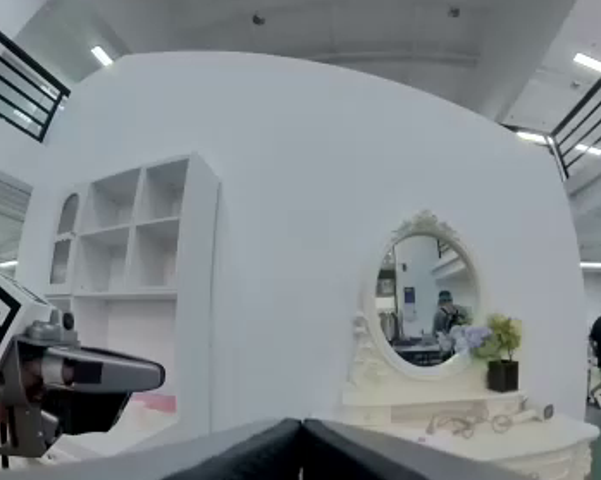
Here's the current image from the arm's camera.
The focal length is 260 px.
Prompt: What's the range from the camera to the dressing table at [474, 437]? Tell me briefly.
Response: Close to 0.59 m.

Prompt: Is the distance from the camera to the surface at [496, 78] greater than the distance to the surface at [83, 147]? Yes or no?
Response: yes

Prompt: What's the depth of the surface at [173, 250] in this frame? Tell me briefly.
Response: Roughly 1.29 m from the viewpoint.

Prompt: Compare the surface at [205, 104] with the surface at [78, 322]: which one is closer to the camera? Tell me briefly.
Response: the surface at [78, 322]

